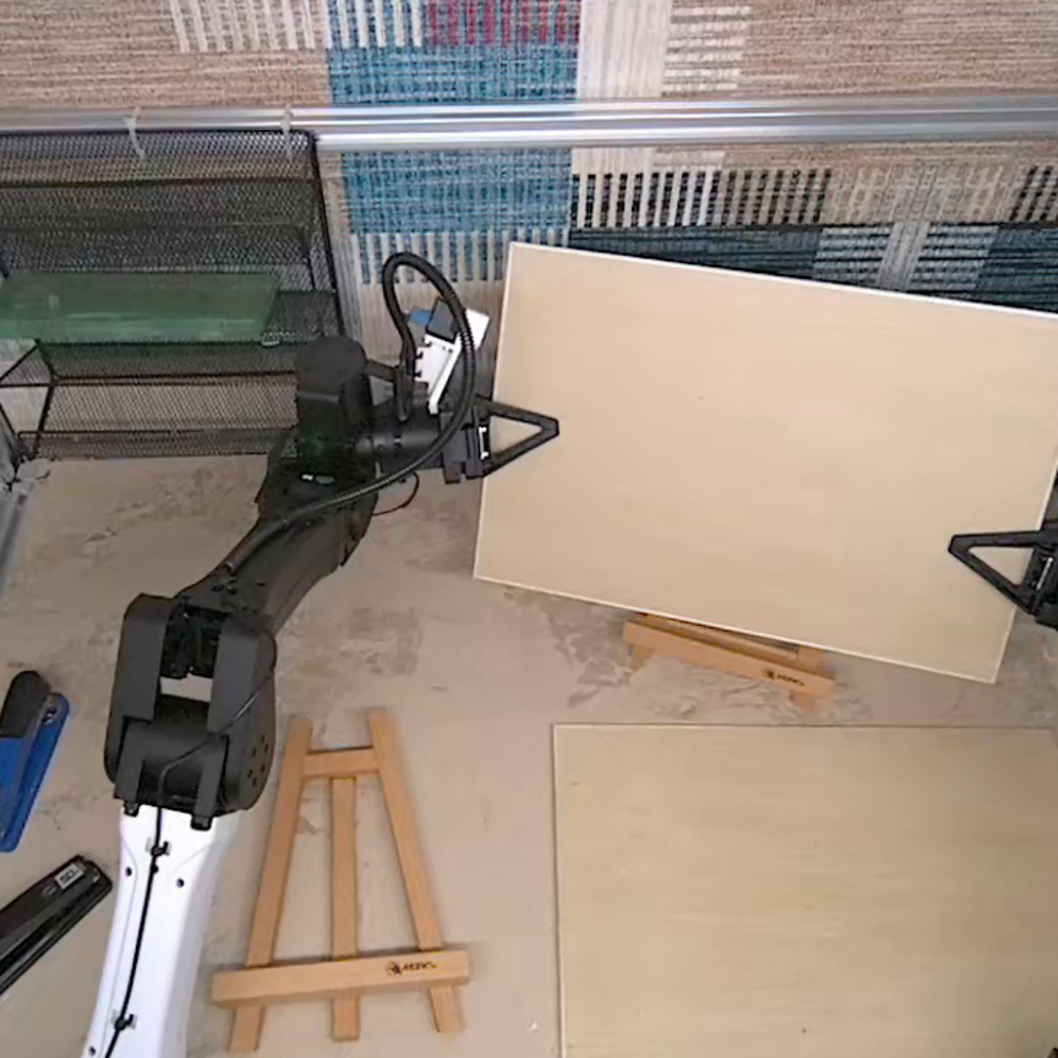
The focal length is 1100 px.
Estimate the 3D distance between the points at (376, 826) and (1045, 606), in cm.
56.2
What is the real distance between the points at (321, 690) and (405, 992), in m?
0.295
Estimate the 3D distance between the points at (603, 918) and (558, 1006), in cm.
7.8
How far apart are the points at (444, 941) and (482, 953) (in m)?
0.031
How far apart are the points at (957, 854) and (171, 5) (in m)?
0.954
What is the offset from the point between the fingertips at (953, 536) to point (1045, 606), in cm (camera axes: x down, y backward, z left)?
5.3, 5.0, -4.9
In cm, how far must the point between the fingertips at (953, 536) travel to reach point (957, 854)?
27.2
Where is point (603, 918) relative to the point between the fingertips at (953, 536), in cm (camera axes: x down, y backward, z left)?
30.7, -0.1, 28.1
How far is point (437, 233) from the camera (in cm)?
107.8
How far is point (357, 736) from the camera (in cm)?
98.7
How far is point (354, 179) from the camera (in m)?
1.026
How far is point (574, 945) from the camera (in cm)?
86.9
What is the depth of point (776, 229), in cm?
108.3
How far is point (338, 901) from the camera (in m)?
0.899
